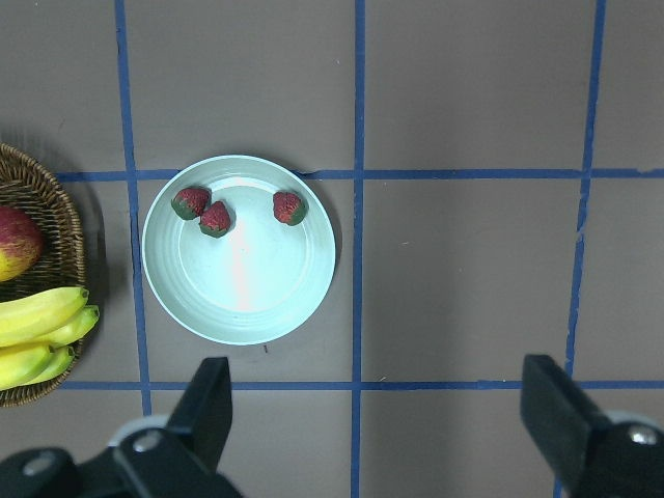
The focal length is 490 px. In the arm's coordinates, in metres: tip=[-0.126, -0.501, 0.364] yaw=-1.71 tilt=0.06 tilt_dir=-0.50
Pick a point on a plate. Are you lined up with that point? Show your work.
Plate: pixel (244, 301)
Spot straight below the gripper: (351, 233)
Gap right in the image ≈ -0.118 m
Gap up in the image ≈ -0.071 m
Image right, in the arm's axes = (cos(yaw), sin(yaw)) = (cos(-1.71), sin(-1.71)) = (-0.139, -0.990)
Image up, in the arm's axes = (-sin(yaw), cos(yaw)) = (0.990, -0.139)
Move = gap right × image right + gap up × image up = -0.118 × (-0.139, -0.990) + (-0.071) × (0.990, -0.139) = (-0.054, 0.127) m
New position = tip + move = (-0.126, -0.501) + (-0.054, 0.127) = (-0.180, -0.374) m
Distance to move = √((-0.054)² + 0.127²) = 0.138 m
Lined up (within 0.02 m)? 0.138 ≥ 0.02, so no
